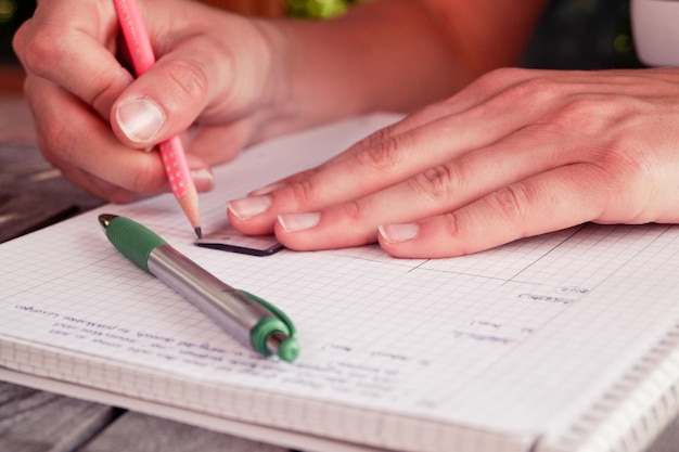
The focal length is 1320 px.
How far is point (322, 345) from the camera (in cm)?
54.4
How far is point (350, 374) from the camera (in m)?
0.517
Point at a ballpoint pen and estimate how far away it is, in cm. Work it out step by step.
Pixel: (205, 289)
Endpoints: (99, 216), (298, 352)
Apparent size = sqrt((298 - 99)^2 + (352 - 216)^2) = 241 px
Physical size: about 10.4 cm
Depth = focal length * physical size / apparent size = 1320 * 10.4 / 241 = 57.0 cm
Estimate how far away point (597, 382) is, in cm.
50.2
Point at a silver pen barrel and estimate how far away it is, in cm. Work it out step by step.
Pixel: (207, 293)
Endpoints: (151, 252), (254, 325)
Apparent size = sqrt((254 - 151)^2 + (325 - 252)^2) = 126 px
Physical size: about 5.5 cm
Depth = focal length * physical size / apparent size = 1320 * 5.5 / 126 = 57.6 cm
